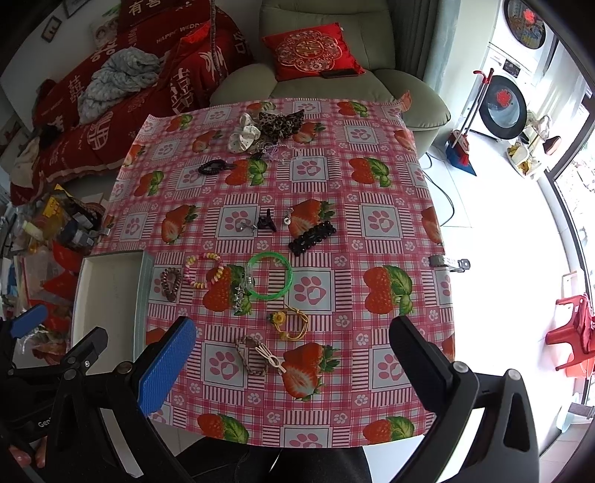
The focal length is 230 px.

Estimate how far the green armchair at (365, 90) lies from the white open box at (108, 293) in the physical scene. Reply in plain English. About 1055mm, straight-line.
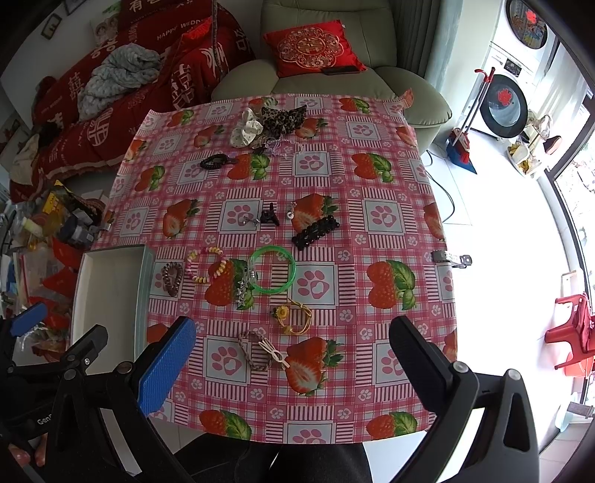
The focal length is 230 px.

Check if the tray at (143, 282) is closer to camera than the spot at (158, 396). no
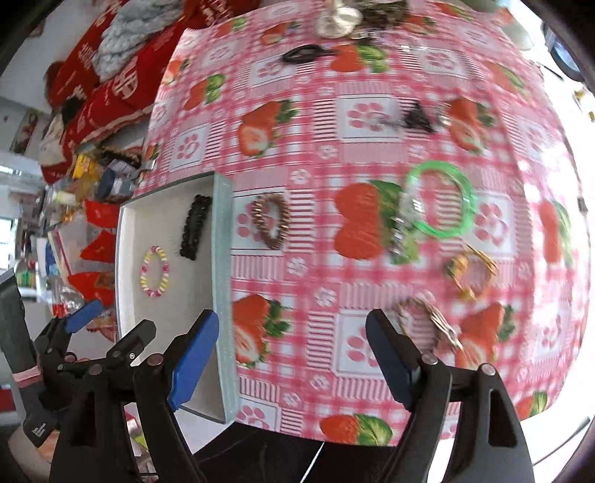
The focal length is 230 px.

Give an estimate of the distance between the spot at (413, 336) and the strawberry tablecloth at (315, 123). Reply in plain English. Best guess: 253mm.
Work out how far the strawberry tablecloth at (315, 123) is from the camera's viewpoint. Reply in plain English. Its depth is about 234mm.
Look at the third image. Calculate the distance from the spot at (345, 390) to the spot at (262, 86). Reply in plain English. Roughly 403mm in a straight line.
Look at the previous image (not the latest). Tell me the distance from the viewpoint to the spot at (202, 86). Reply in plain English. 794mm, roughly.
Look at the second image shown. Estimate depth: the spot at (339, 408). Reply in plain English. I'd say 271mm.
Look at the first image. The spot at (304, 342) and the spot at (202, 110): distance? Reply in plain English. Roughly 695mm.
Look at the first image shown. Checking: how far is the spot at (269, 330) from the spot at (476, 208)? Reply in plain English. Best guess: 1395mm.
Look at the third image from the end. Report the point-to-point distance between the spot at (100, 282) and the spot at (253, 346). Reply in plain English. ~369mm
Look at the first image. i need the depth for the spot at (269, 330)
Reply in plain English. Maybe 327mm.
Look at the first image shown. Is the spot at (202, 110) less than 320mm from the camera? no
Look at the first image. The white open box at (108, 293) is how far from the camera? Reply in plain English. I'd estimate 356mm.
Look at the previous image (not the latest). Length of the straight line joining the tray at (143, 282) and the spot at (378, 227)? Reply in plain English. approx 421mm
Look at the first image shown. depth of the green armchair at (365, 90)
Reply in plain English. Roughly 705mm from the viewpoint.
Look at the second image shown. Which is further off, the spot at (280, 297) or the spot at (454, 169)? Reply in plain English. The spot at (454, 169), it's more distant.
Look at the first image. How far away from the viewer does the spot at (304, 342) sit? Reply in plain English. Its depth is about 315mm.
